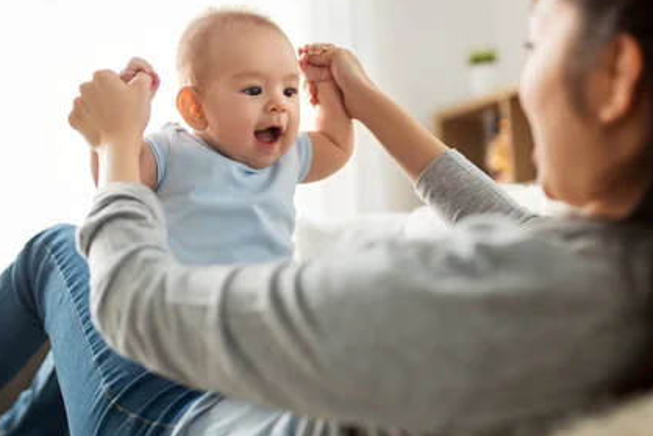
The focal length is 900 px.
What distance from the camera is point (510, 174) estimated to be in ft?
10.6

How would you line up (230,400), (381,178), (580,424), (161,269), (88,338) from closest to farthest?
(580,424) → (161,269) → (230,400) → (88,338) → (381,178)

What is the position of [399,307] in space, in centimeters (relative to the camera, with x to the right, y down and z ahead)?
(5, 6, 62)

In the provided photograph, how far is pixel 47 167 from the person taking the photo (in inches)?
107

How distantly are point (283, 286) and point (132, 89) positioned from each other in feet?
1.30

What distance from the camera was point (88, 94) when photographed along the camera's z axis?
0.95m

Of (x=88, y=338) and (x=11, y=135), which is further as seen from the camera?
(x=11, y=135)

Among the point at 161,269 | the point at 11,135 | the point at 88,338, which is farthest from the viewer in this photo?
the point at 11,135

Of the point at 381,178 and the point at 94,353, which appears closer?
the point at 94,353

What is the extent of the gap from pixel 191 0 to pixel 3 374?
196 centimetres

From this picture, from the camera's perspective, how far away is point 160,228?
0.82 metres

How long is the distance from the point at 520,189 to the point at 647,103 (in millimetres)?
1789

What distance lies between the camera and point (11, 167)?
2.68 meters

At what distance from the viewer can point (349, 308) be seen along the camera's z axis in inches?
24.5

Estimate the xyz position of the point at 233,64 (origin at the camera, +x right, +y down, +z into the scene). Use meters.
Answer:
(-0.14, -0.23, 1.34)

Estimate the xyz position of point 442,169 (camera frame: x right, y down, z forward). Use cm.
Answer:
(16, -7, 124)

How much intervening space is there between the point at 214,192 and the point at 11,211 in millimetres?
1597

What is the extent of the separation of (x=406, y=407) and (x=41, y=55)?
7.86 ft

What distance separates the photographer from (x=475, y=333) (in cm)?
61

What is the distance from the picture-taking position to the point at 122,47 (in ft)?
9.48

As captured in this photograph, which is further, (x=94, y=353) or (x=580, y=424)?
(x=94, y=353)

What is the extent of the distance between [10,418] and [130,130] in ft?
2.62

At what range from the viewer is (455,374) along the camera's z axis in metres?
0.61
